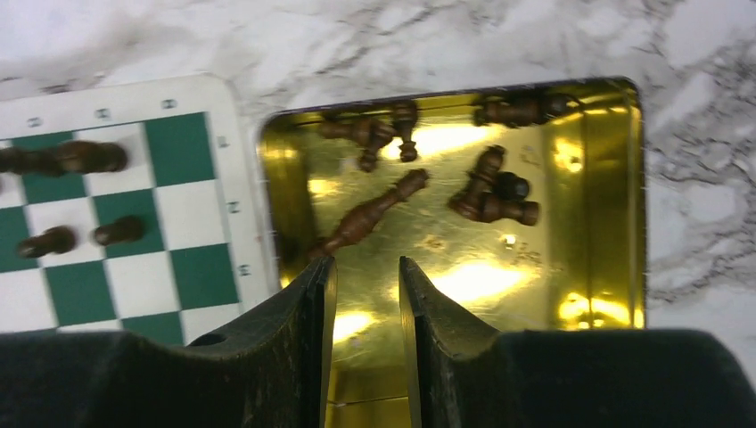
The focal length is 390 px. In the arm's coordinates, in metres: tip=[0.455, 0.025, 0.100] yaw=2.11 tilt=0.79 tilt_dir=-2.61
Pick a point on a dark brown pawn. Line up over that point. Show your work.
Dark brown pawn: at (56, 241)
Spot straight below the gripper: (370, 237)
Error right in the image: about -0.172 m
Error up in the image: about 0.001 m
Image right, in the arm's axes = (cos(yaw), sin(yaw)) = (cos(2.11), sin(2.11)) = (-0.513, 0.858)
Image up, in the arm's axes = (-sin(yaw), cos(yaw)) = (-0.858, -0.513)
Move = error right * image right + error up * image up = -0.172 * (-0.513, 0.858) + 0.001 * (-0.858, -0.513) = (0.087, -0.148) m
New position = tip + move = (0.455, 0.025) + (0.087, -0.148) = (0.542, -0.123) m
Length of the move = sqrt(0.087^2 + (-0.148)^2) = 0.172 m
Already lined up (within 0.02 m)? 0.172 >= 0.02, so no
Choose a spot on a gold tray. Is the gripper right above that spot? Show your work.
Gold tray: at (549, 275)
Spot straight below the gripper: (370, 237)
Error right in the image: about 0.107 m
Error up in the image: about -0.024 m
Image right, in the arm's axes = (cos(yaw), sin(yaw)) = (cos(2.11), sin(2.11)) = (-0.513, 0.858)
Image up, in the arm's axes = (-sin(yaw), cos(yaw)) = (-0.858, -0.513)
Move = error right * image right + error up * image up = 0.107 * (-0.513, 0.858) + (-0.024) * (-0.858, -0.513) = (-0.034, 0.104) m
New position = tip + move = (0.455, 0.025) + (-0.034, 0.104) = (0.421, 0.129) m
Length of the move = sqrt((-0.034)^2 + 0.104^2) = 0.109 m
Lined up (within 0.02 m)? 0.109 >= 0.02, so no
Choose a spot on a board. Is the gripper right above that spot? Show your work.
Board: at (164, 285)
Spot straight below the gripper: (370, 237)
Error right in the image: about -0.122 m
Error up in the image: about -0.027 m
Image right, in the arm's axes = (cos(yaw), sin(yaw)) = (cos(2.11), sin(2.11)) = (-0.513, 0.858)
Image up, in the arm's axes = (-sin(yaw), cos(yaw)) = (-0.858, -0.513)
Move = error right * image right + error up * image up = -0.122 * (-0.513, 0.858) + (-0.027) * (-0.858, -0.513) = (0.086, -0.091) m
New position = tip + move = (0.455, 0.025) + (0.086, -0.091) = (0.541, -0.066) m
Length of the move = sqrt(0.086^2 + (-0.091)^2) = 0.125 m
Lined up (within 0.02 m)? 0.125 >= 0.02, so no
